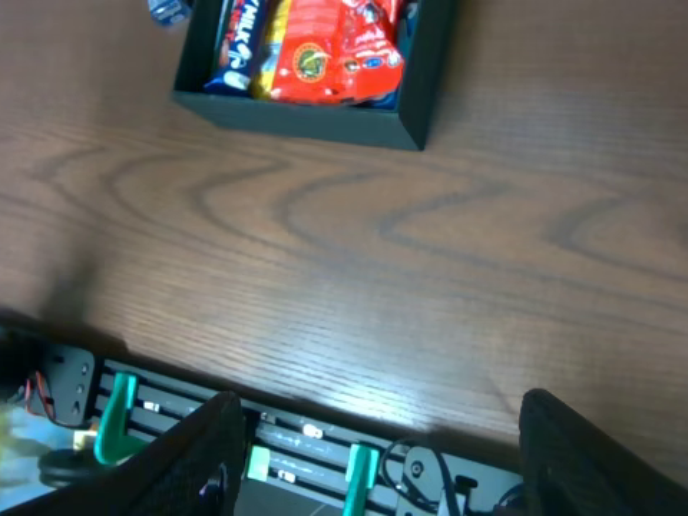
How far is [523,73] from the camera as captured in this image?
1.184 feet

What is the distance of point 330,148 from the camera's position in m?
0.414

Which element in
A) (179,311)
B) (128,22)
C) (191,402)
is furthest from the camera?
(128,22)

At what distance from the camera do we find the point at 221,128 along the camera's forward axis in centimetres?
45.7

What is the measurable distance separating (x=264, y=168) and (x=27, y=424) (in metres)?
0.329

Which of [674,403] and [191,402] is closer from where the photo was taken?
[674,403]

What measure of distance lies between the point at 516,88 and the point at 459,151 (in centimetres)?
6.7

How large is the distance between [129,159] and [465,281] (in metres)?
0.364

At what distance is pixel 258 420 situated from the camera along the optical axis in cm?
39.0

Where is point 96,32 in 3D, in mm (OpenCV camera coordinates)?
(-275, -253, 535)

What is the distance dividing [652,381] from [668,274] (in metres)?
0.076

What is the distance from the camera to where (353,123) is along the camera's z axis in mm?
351

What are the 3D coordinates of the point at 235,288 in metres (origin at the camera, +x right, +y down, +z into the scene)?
(-0.097, 0.028, 0.432)

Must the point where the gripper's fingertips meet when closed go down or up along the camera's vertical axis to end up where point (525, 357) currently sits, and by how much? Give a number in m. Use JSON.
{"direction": "down", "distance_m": 0.040}

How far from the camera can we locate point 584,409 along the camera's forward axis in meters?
0.319

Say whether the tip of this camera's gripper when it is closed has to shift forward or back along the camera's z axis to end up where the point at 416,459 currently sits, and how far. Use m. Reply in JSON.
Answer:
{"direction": "forward", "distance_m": 0.240}

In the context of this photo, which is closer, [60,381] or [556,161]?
[556,161]

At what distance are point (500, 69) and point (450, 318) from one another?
20.6cm

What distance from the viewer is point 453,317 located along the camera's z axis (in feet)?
1.178

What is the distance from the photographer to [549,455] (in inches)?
2.93

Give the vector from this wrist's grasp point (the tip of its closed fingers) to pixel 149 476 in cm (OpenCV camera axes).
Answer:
(-3.3, -0.5, -3.0)

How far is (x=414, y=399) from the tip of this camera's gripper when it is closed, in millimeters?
283

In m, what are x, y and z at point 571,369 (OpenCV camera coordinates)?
(0.165, 0.080, 0.325)

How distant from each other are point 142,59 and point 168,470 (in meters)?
0.534

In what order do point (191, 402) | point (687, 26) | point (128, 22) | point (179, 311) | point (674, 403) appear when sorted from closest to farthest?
1. point (674, 403)
2. point (687, 26)
3. point (191, 402)
4. point (179, 311)
5. point (128, 22)

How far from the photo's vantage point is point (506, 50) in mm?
368

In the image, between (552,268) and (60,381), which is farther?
(60,381)
